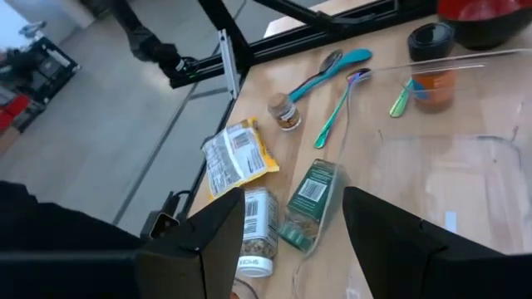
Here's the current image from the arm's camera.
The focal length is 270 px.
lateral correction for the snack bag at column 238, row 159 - left
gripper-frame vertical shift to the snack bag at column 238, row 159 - 10.4 centimeters down
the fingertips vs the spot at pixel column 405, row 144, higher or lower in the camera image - lower
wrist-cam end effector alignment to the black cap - 16.5 centimeters to the right / 6.7 centimeters up
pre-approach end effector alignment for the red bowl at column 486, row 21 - 25.2 centimeters to the right / 9.0 centimeters up
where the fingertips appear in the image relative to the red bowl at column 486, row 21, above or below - below
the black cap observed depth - 28.5 centimeters
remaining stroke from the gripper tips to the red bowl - 25.8 centimeters
